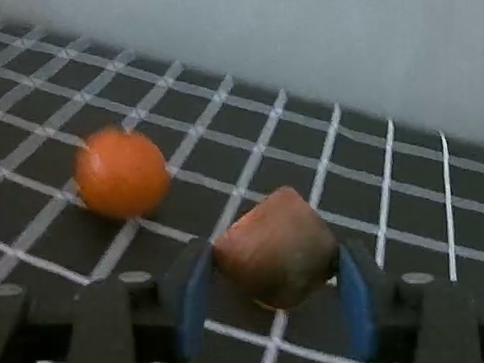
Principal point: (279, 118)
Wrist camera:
> Please provide the camera-relative position of the whole tangerine as an (x, y, z) triple in cm, using the convention x right, y down, z forward.
(-6.8, 2.9, 24.8)
